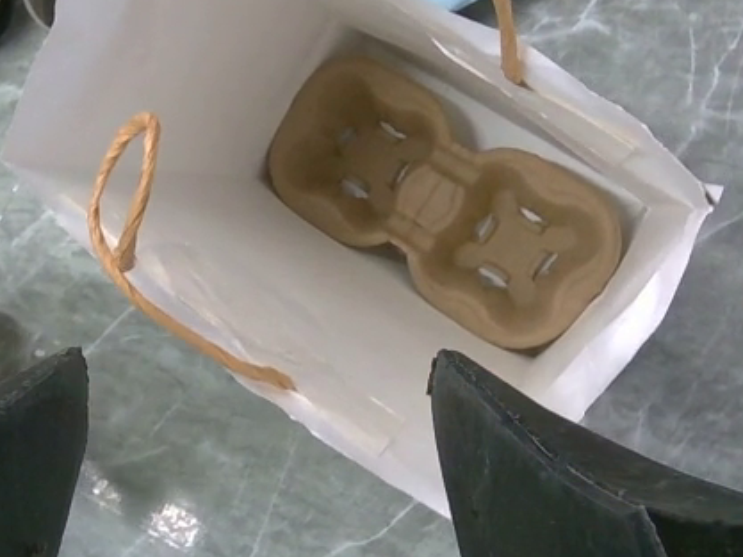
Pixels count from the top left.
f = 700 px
How deep is the paper bag seen at 218,24 relative to the fingertips, in the gripper's pointing direction? Give it in inches.
=> About 8.3 inches
How far does the arm still need to advance before the fingertips are even with the twine handle seen at 118,260? Give it in inches.
=> About 2.1 inches
Find the left/right offset of the twine handle seen at 118,260 relative to the tips of the gripper. Give it in inches.
=> 1.7 inches to the left
How far is the brown cup carrier seen at 510,242 from where the fingertips are? Give it in inches.
=> About 13.0 inches
What's the lateral misalignment of the paper bag seen at 218,24 relative to the jaws? Give it in inches.
=> 1.0 inches to the left
